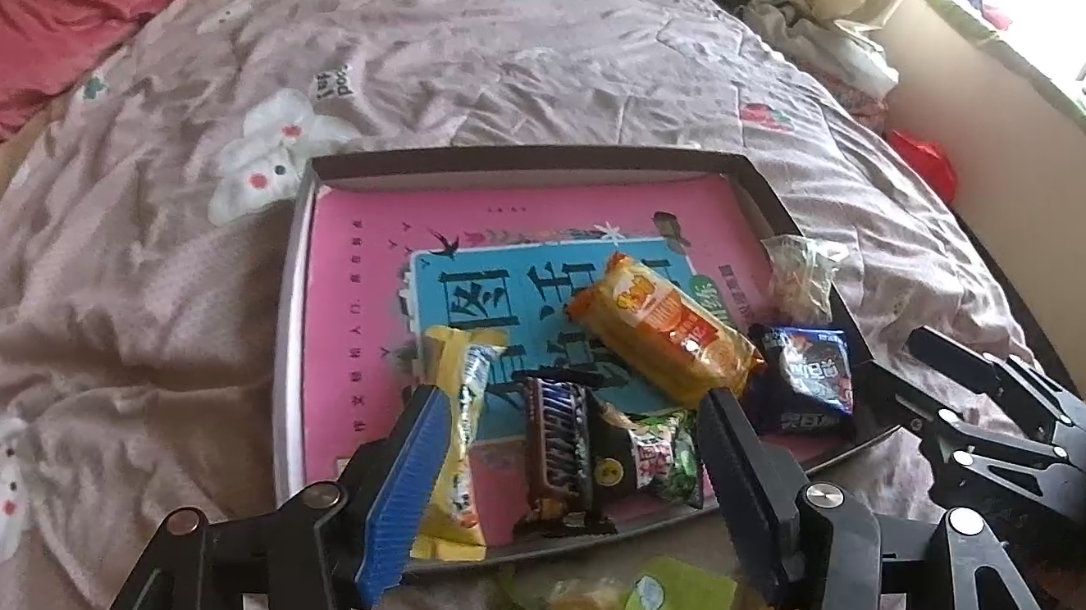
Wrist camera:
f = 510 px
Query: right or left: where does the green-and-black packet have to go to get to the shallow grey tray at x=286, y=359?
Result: Left.
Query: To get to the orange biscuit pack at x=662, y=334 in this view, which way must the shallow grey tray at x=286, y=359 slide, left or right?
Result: Right.
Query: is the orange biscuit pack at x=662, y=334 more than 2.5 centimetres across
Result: Yes.
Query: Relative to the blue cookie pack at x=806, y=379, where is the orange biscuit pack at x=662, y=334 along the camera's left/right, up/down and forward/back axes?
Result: 7.8 centimetres left, 2.5 centimetres up, 0.3 centimetres forward.
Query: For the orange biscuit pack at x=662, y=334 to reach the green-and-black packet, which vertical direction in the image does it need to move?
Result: Down.
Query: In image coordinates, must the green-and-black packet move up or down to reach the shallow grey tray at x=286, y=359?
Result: Up.
